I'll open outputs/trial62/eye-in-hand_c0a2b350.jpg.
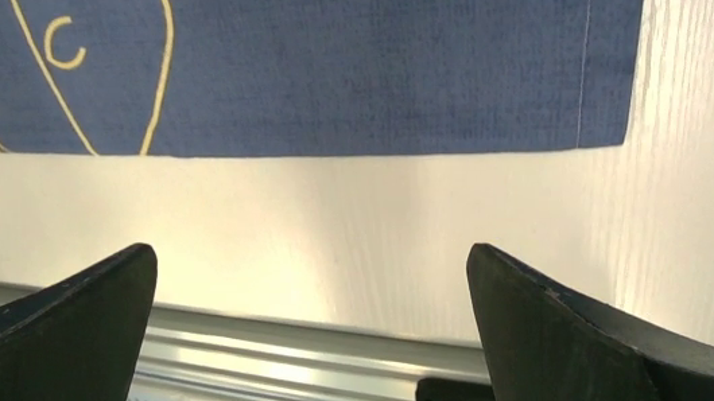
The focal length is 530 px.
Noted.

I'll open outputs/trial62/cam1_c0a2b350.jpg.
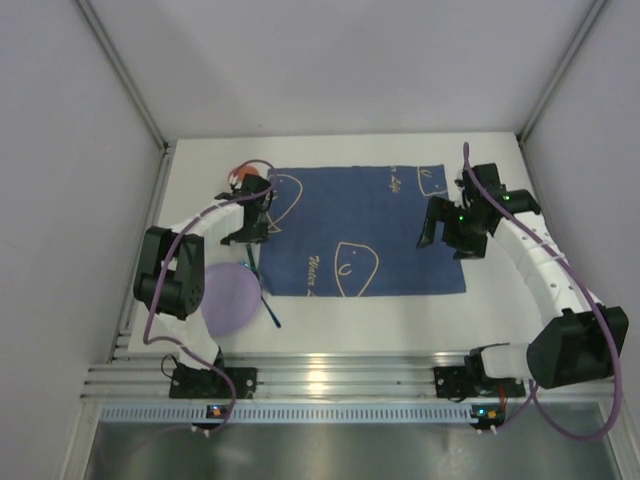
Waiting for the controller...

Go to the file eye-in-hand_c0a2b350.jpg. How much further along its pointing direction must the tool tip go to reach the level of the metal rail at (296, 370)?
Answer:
0.071 m
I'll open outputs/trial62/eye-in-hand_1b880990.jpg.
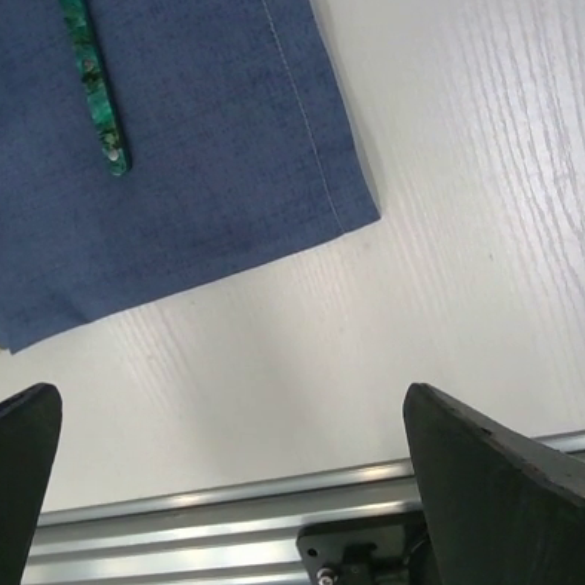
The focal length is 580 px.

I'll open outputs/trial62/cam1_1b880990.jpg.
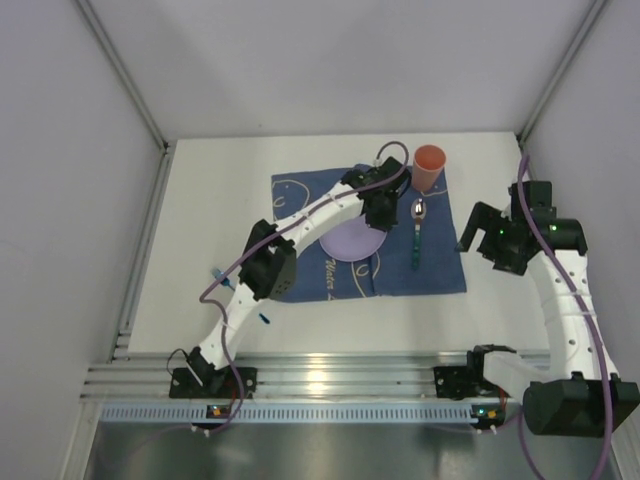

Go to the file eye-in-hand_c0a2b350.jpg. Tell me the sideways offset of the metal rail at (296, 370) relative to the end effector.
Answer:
0.017 m left
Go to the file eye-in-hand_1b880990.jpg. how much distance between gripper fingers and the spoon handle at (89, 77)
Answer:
0.219 m
